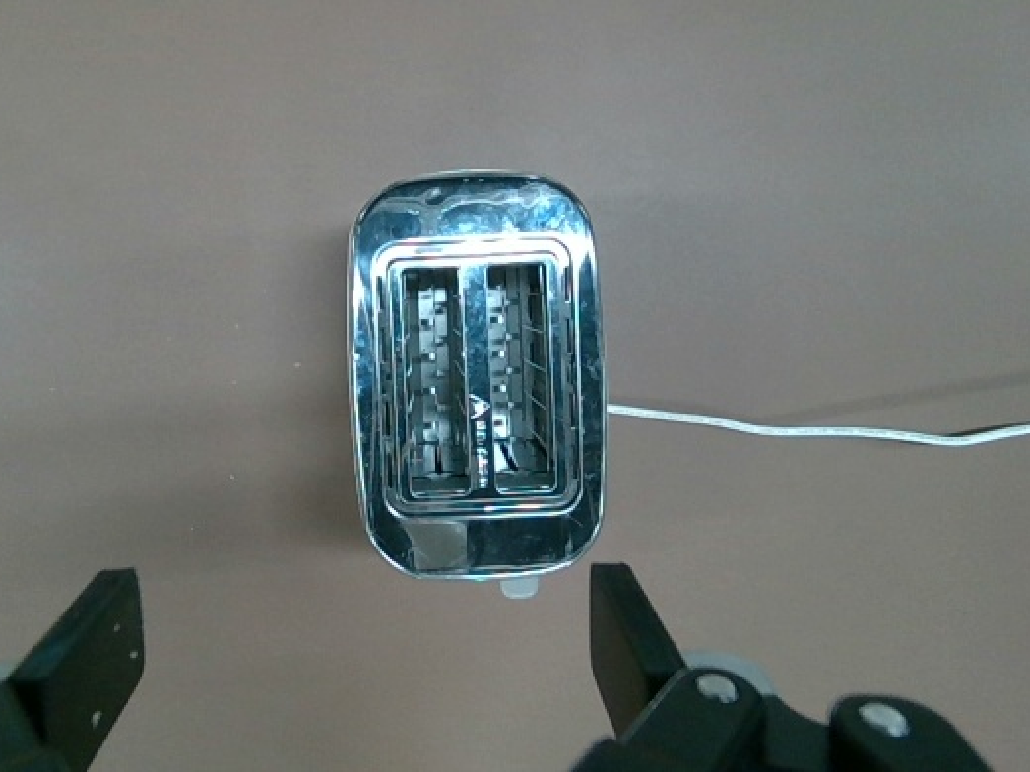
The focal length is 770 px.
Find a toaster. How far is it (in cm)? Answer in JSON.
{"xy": [477, 375], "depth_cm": 45.9}
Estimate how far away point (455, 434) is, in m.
0.481
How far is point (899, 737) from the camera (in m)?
0.091
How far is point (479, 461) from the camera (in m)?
0.464
